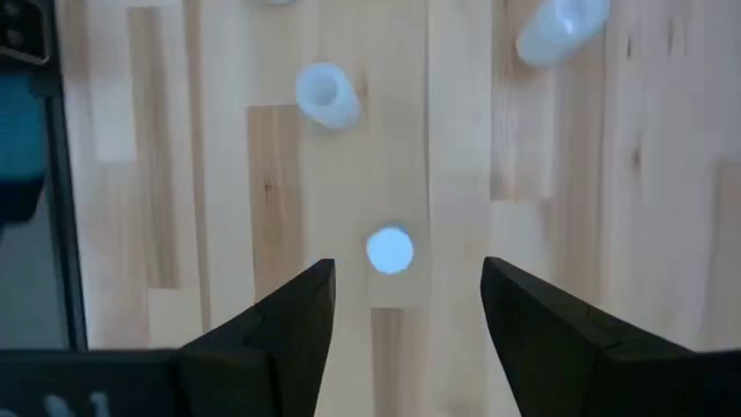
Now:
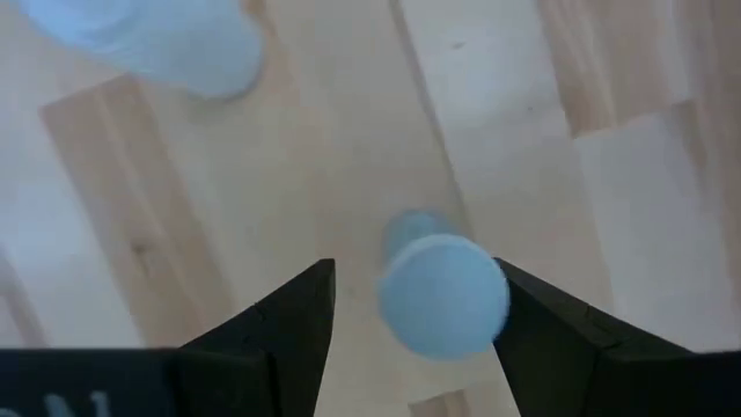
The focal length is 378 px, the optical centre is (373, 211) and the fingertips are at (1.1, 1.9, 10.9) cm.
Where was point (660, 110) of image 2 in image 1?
[535, 200]
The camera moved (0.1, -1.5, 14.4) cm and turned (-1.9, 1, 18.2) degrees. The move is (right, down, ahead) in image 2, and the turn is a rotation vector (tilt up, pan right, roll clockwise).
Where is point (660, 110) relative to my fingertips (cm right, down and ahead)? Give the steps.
In image 1: (535, 200)
Lens distortion: small
Without the rotation = (535, 200) rotated by (1.9, -1, -18.2) degrees = (515, 139)
Disparity in x = 515 - 660 = -145 px
Pixels from centre = 515 - 373 = 142 px
Depth = (focal length · move right - pixels from centre · move ahead) / disparity = (378 · 0.1 - 142 · 14.4) / (-145) = (37.8 - 2044.8) / (-145) = -2007 / (-145) = 13.8 cm
Right of the camera = (x - centre x) · depth / focal length = (660 - 373) · 13.8 / 378 = 10.5 cm
Down from the camera = (y - centre y) · depth / focal length = (110 - 211) · 13.8 / 378 = -3.7 cm
From the fingertips = (right, down, depth) - fingertips = (10.5, -3.7, 13.8) - (1.1, 1.9, 10.9) = (9.4, -5.6, 2.9) cm
Would the fingertips close on that exact spot? no
